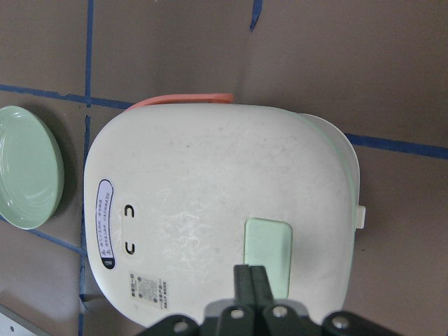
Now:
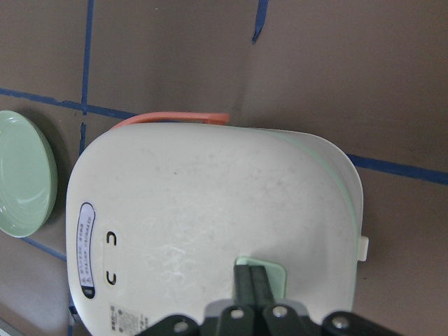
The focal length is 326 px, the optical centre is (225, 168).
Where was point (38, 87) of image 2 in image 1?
[42, 82]
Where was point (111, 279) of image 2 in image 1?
[130, 249]
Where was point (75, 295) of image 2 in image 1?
[96, 267]
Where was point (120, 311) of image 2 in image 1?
[139, 278]
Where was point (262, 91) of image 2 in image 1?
[261, 76]
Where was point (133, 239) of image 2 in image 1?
[150, 210]
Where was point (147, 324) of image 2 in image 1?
[165, 288]
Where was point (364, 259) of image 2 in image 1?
[362, 227]
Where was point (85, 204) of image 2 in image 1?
[103, 180]
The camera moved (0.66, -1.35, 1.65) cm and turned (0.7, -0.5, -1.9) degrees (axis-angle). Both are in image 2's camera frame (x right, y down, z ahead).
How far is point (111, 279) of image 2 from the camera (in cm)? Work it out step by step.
Match in image 1: (130, 249)
Lens distortion: small
Corrected for the turn = (130, 249) rotated by (-0.7, 0.5, 1.9) degrees = (130, 250)
Disparity in y = 250 - 279 = -29 px
Pixels from centre = 250 - 168 = 82 px
Depth = (focal length × move down - pixels from centre × move ahead) / disparity = (326 × (-1.35) - 82 × 1.65) / (-29) = (-440.1 - 135.3) / (-29) = -575.4 / (-29) = 19.8 cm
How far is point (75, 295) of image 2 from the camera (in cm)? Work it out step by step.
Match in image 1: (96, 267)
Lens distortion: small
Corrected for the turn = (96, 267) rotated by (-0.7, 0.5, 1.9) degrees = (96, 267)
Disparity in y = 267 - 295 = -28 px
Pixels from centre = 267 - 168 = 99 px
Depth = (focal length × move down - pixels from centre × move ahead) / disparity = (326 × (-1.35) - 99 × 1.65) / (-28) = (-440.1 - 163.35) / (-28) = -603.45 / (-28) = 21.6 cm
